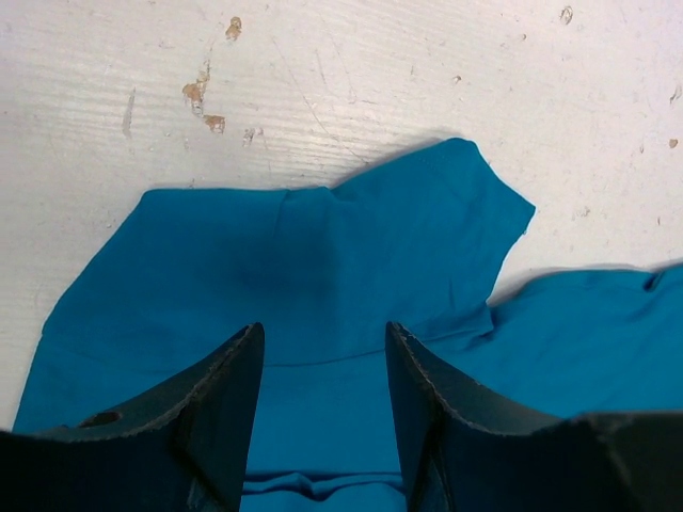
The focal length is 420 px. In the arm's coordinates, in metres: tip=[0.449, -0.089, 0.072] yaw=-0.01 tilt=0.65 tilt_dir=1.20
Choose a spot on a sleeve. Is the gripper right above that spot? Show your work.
Sleeve: pixel (320, 257)
Where the gripper would land: (300, 283)
Gap right in the image: about 0.010 m
Gap up in the image: about 0.013 m
Image right, in the arm's axes = (cos(yaw), sin(yaw)) = (cos(-0.01), sin(-0.01)) = (1.000, -0.010)
Image up, in the arm's axes = (-sin(yaw), cos(yaw)) = (0.010, 1.000)
Move = gap right * image right + gap up * image up = 0.010 * (1.000, -0.010) + 0.013 * (0.010, 1.000) = (0.010, 0.013) m
New position = tip + move = (0.449, -0.089) + (0.010, 0.013) = (0.459, -0.076) m
Length of the move = sqrt(0.010^2 + 0.013^2) = 0.016 m
Lined up (within 0.02 m)? 0.016 < 0.02, so yes
